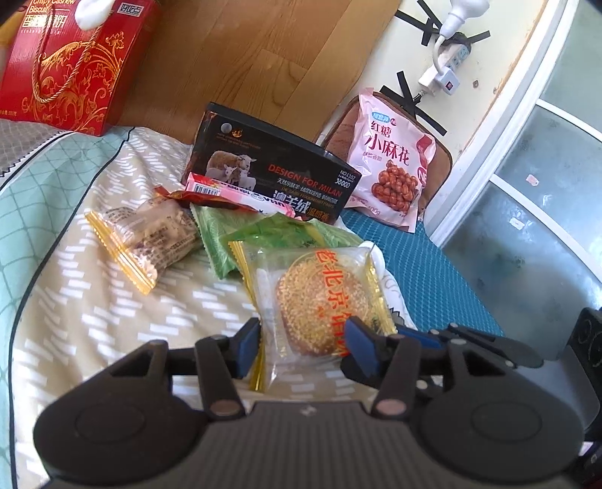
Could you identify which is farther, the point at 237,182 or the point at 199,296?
the point at 237,182

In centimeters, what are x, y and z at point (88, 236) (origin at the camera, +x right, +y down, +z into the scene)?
(-14.4, -1.5, 14.2)

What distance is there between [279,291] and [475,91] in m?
0.73

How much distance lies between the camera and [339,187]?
0.33m

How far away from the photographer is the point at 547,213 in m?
0.45

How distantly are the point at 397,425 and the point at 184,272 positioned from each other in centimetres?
15.9

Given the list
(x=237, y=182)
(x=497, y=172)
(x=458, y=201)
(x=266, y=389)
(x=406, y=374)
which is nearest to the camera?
(x=406, y=374)

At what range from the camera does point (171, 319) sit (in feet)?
0.45

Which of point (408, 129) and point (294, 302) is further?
point (408, 129)

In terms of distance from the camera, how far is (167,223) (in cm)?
16.6

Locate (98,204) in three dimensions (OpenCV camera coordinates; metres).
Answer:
(-0.160, -0.041, 0.167)

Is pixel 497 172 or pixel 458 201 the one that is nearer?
pixel 497 172

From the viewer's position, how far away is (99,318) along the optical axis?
111 millimetres

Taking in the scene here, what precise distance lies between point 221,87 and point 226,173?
22.3 cm

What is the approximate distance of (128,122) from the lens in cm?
34.3

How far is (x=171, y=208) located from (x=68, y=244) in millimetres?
79

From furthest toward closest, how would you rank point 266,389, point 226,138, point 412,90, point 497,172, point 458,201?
point 458,201
point 497,172
point 412,90
point 226,138
point 266,389

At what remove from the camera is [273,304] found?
0.14m

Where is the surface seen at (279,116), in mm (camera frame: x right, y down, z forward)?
(-50, -252, 451)

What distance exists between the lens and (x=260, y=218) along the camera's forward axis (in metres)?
0.22

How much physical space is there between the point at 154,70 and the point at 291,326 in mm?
434

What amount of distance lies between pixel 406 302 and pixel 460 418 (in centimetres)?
26.0

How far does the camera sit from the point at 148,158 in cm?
27.5
